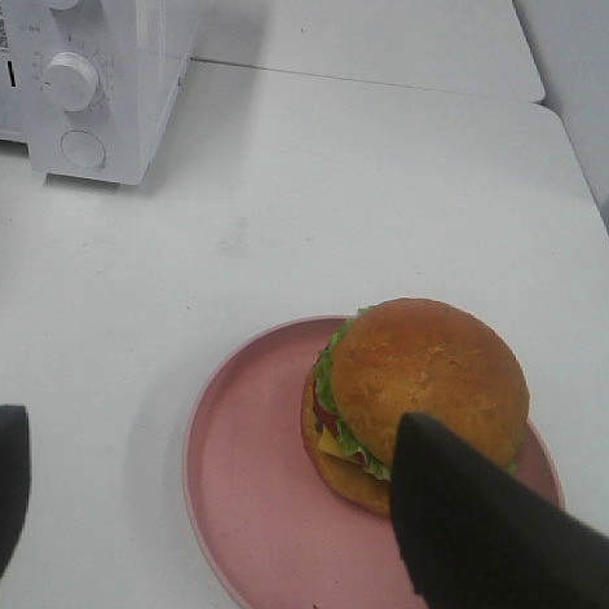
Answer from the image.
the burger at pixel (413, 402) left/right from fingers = right by 9 cm
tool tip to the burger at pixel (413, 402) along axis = 15 cm
